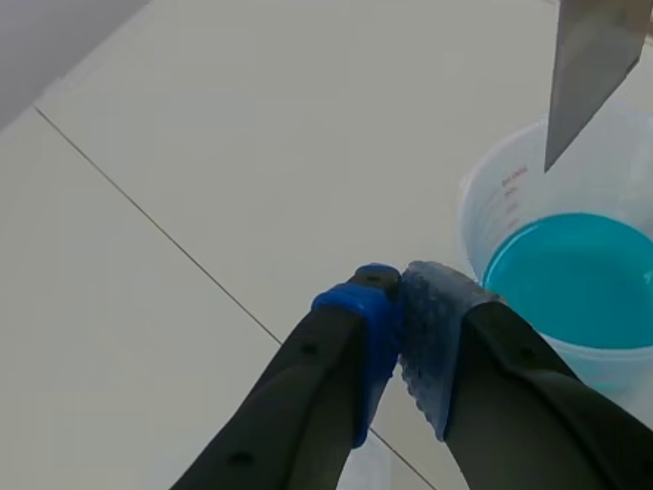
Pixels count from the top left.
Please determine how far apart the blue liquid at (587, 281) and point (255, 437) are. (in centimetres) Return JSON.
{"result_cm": 21.4}
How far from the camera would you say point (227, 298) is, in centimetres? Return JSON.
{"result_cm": 30.9}
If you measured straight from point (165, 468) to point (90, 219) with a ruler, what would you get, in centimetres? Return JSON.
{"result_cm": 16.5}
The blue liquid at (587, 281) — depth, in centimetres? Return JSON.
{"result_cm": 24.2}
